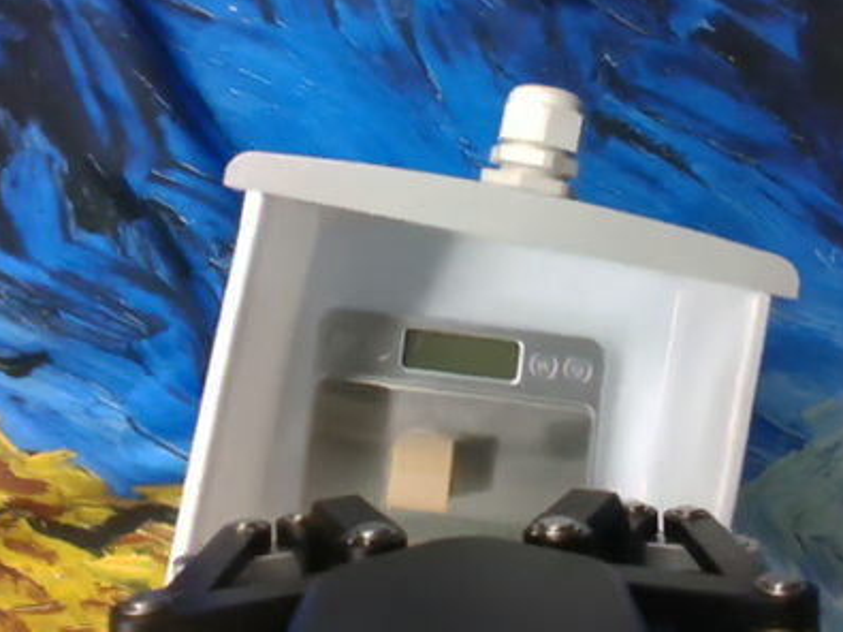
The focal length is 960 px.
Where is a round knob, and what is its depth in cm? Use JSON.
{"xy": [538, 135], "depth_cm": 29.6}
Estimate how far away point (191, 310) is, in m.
0.461
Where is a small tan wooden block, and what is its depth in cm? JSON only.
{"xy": [430, 472], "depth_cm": 33.2}
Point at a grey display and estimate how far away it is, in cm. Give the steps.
Location: (459, 353)
Opposite edges: (405, 348), (517, 361)
Apparent span = √((517 - 405)² + (361 - 348)²) = 113 px
Actual span ≈ 4.1 cm
Distance = focal length × actual span / apparent span = 960 × 4.1 / 113 = 34.8 cm
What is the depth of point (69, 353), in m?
0.461
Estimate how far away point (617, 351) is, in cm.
35.4
